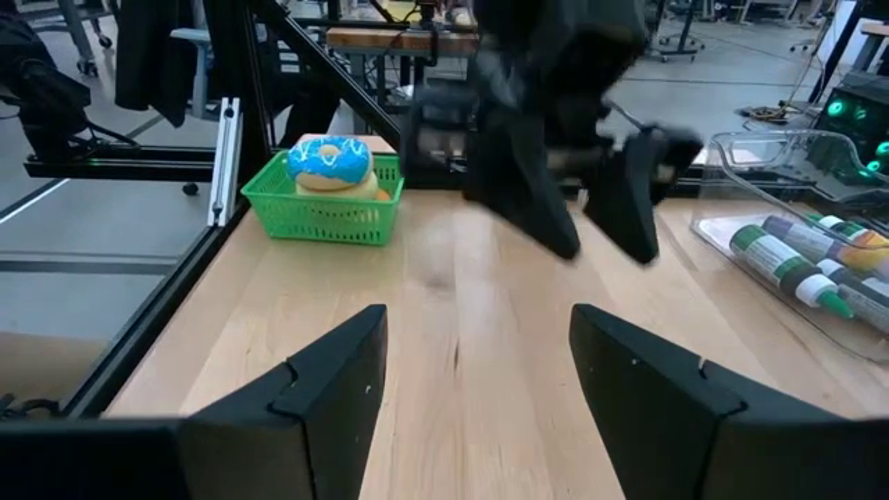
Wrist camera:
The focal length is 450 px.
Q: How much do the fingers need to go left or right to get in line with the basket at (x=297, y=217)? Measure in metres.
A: Left by 0.150 metres
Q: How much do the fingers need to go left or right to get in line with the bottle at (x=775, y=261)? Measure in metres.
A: Right by 0.291 metres
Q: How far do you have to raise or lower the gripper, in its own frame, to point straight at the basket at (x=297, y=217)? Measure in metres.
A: Down by 0.071 metres
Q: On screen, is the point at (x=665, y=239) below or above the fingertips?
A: Above
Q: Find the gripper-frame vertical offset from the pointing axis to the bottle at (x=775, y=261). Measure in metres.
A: Down by 0.100 metres
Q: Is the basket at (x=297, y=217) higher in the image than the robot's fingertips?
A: Yes
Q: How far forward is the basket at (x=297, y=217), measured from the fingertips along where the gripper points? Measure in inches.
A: 12.6 inches
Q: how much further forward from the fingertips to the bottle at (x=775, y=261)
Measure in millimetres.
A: 280 millimetres
